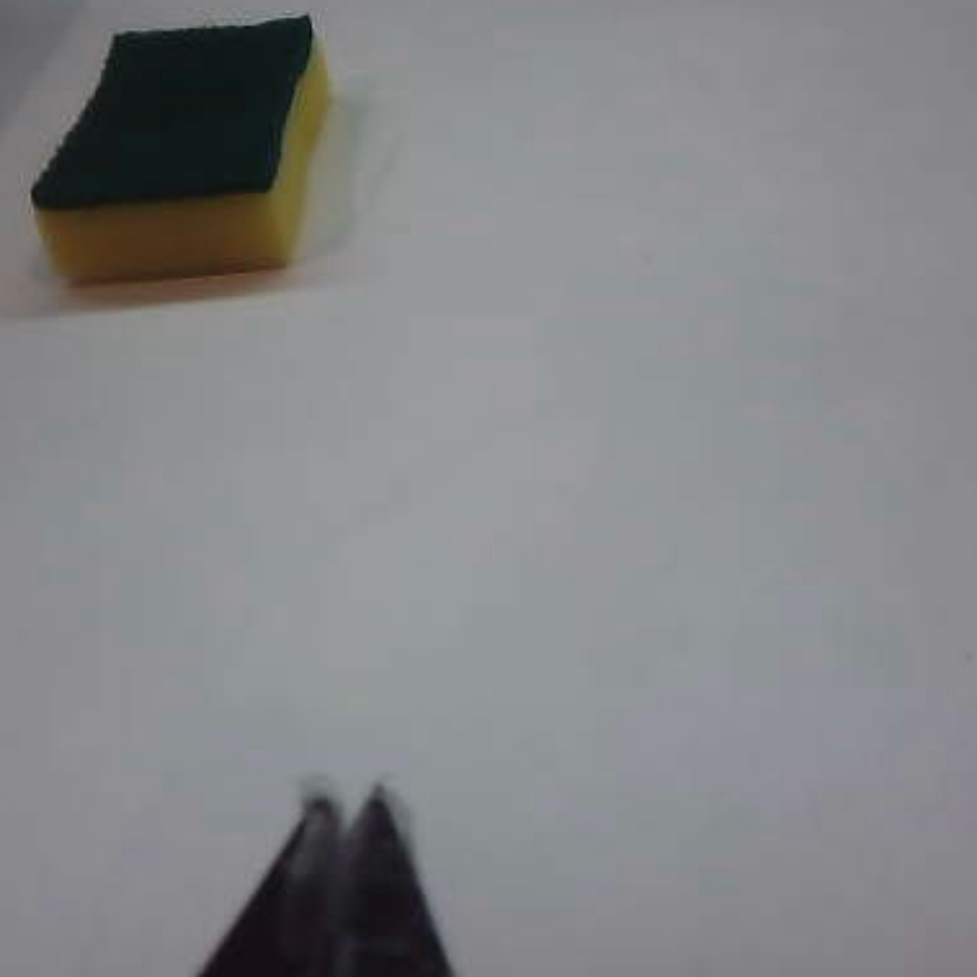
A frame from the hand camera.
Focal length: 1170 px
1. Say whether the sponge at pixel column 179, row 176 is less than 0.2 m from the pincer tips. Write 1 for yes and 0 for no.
0
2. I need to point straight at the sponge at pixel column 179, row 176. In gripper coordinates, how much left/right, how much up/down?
left by 0.078 m, down by 0.050 m
